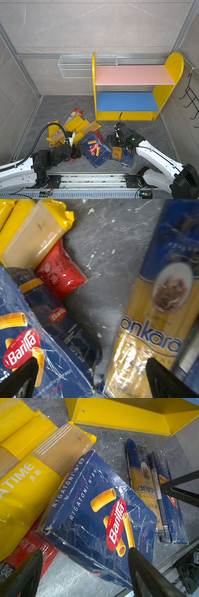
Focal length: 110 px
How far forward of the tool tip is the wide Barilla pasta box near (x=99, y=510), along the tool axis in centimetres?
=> 8.0
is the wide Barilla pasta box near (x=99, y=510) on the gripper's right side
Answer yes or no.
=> Yes.
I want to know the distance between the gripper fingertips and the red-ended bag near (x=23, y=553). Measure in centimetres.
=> 11.7
